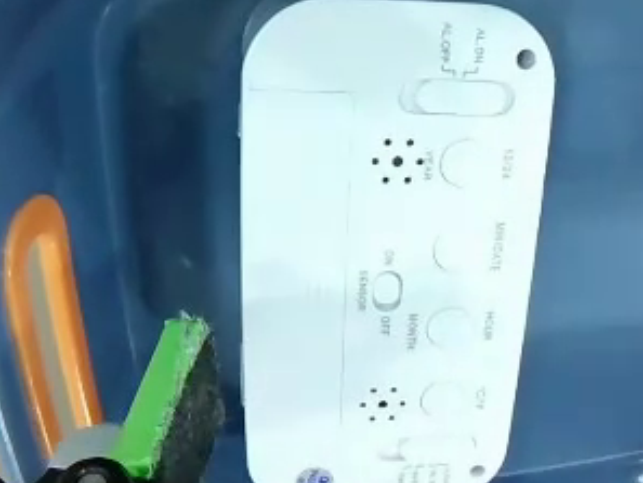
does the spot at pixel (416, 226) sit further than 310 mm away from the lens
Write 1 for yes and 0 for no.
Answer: 0
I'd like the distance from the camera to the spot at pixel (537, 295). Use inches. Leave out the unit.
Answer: 9.6
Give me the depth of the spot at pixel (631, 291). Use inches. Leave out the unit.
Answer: 9.7
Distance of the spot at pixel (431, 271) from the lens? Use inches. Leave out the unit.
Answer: 7.0
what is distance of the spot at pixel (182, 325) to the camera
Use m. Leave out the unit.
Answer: 0.137
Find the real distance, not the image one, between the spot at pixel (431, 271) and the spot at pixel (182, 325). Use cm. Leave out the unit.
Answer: 6.5
